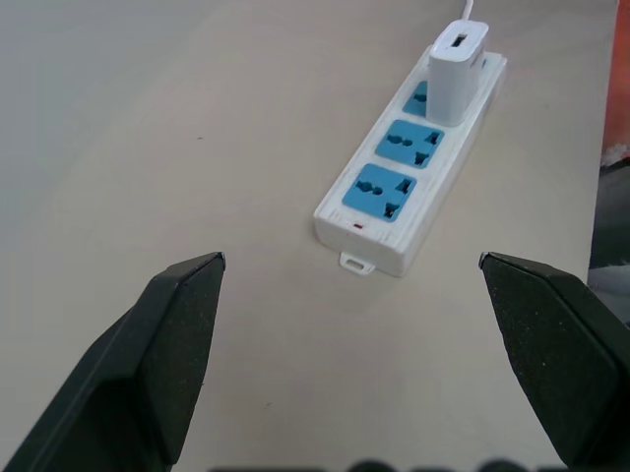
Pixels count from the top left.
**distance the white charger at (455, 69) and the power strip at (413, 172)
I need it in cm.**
6.0 centimeters.

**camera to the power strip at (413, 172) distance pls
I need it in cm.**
23.4 centimeters.

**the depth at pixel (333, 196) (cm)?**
23.5 centimeters.

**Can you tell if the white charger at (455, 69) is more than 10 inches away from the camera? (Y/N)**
N.

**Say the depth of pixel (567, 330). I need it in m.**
0.068 meters.

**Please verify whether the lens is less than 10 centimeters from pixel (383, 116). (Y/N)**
N.

